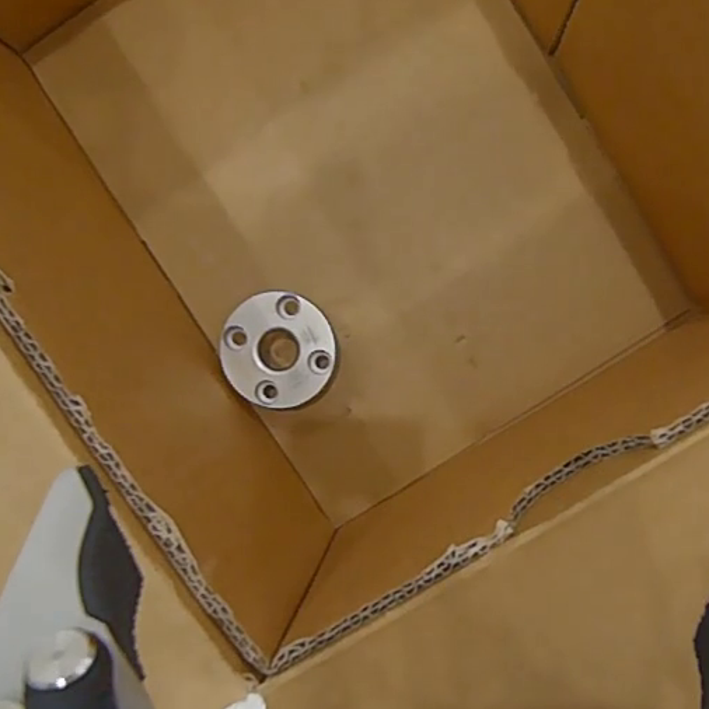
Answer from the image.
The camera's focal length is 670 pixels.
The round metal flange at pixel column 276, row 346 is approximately 6 centimeters in width.
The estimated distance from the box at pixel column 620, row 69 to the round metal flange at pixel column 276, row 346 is 20 centimeters.
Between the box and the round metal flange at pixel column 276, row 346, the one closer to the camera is the box.
